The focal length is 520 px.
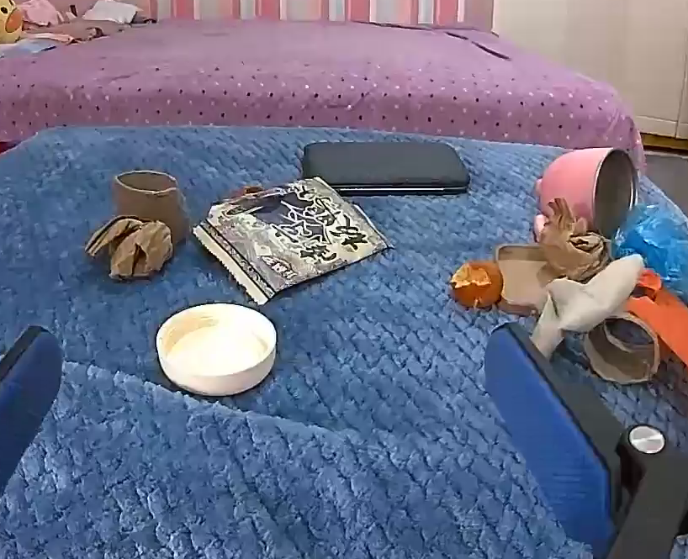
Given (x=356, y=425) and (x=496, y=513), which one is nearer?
(x=496, y=513)

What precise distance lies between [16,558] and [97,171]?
15.14 inches

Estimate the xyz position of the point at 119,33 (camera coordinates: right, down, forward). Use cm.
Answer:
(-100.1, -109.1, 198.5)

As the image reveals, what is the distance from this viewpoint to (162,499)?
18.9 centimetres

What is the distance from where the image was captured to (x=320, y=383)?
0.846ft

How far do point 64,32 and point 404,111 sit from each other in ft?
5.187

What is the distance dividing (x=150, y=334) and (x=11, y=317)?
0.293 feet

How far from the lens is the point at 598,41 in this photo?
220.1 centimetres

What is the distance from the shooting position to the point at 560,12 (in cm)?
213.6

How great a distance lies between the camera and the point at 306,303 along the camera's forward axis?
0.320 m

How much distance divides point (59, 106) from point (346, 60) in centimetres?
72.3

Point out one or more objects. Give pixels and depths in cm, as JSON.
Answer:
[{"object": "cardboard tube", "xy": [150, 198], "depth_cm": 32.7}, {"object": "purple bed", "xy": [271, 72], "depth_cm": 109.7}, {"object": "white lid", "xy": [216, 347], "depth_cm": 26.5}, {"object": "blue blanket", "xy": [187, 493], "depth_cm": 19.2}, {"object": "crumpled brown paper", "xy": [129, 245], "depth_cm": 31.4}, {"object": "orange peel", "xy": [477, 282], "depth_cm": 30.9}]

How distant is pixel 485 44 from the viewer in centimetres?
167.0

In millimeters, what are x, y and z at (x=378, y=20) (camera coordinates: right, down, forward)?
(235, -1469, 2727)

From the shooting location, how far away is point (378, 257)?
37.0 cm

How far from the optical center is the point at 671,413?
23.6 centimetres

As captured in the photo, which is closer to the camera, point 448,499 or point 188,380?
point 448,499

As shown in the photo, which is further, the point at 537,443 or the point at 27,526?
the point at 27,526
